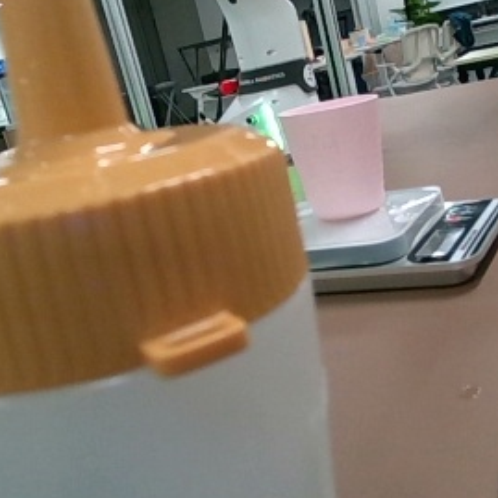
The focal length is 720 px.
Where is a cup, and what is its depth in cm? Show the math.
Pixel: (334, 137)
Edges: (328, 103), (352, 217)
Size in pixels = sqrt((352 - 328)^2 + (217 - 103)^2) = 116 px
True size: about 8.6 cm
Depth = focal length * true size / size in pixels = 720 * 8.6 / 116 = 53.4 cm
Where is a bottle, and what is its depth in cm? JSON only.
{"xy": [115, 378], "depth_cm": 8.0}
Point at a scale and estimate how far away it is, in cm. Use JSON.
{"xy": [424, 239], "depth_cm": 50.4}
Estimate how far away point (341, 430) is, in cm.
32.3
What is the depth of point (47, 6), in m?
0.09
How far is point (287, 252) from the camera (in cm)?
9.5
